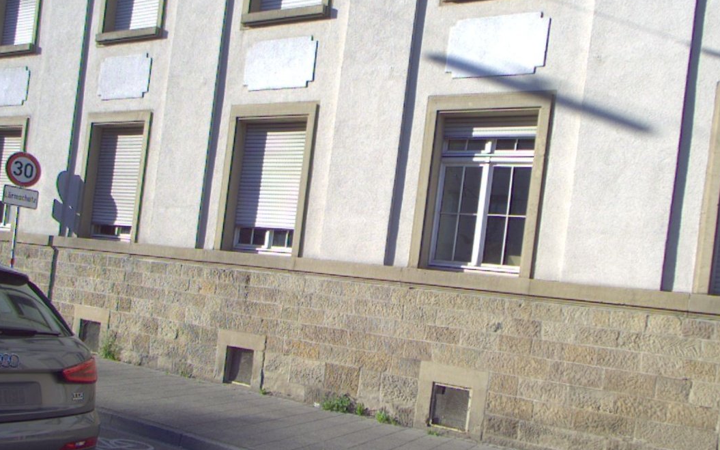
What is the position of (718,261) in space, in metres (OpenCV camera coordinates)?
(3.72, 0.38, 7.14)

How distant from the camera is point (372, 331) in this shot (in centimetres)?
857

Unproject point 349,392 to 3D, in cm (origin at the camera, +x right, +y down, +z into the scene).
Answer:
(-15, 209, 860)

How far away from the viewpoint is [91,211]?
38.8 feet

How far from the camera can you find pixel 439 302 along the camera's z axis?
26.8 feet

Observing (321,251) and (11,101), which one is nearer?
(321,251)

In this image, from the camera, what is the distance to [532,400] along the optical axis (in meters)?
7.49

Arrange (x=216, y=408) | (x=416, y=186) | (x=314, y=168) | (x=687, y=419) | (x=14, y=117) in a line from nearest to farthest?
(x=687, y=419) < (x=216, y=408) < (x=416, y=186) < (x=314, y=168) < (x=14, y=117)

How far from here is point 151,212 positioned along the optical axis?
10807mm

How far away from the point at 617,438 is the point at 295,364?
416 centimetres

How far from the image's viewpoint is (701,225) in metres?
7.10

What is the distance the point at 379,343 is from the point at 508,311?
1.69 m

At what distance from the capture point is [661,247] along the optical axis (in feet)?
23.6

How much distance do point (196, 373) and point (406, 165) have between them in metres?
4.27

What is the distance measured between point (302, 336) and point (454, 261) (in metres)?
2.26

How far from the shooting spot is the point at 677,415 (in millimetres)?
6799

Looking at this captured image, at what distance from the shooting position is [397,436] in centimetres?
757

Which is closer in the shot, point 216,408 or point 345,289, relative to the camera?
point 216,408

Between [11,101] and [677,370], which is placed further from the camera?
[11,101]

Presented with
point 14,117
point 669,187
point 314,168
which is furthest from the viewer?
point 14,117

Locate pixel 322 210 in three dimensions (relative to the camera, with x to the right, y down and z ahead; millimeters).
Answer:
(-527, -176, 9312)

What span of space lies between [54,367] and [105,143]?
31.0ft

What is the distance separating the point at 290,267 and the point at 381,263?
4.44 feet
